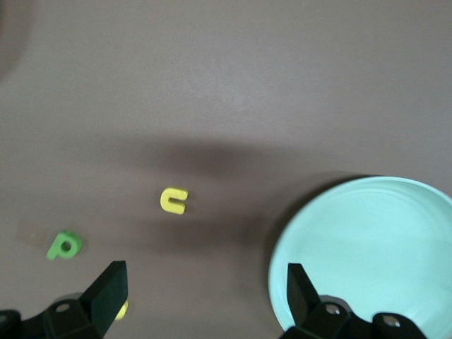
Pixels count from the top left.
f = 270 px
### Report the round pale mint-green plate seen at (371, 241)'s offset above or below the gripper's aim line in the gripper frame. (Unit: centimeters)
The gripper should go 2.5 cm down.

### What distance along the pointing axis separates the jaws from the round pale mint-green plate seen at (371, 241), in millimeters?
106 mm along the approach axis.

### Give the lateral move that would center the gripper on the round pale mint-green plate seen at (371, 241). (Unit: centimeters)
Close to 15.6 cm right.

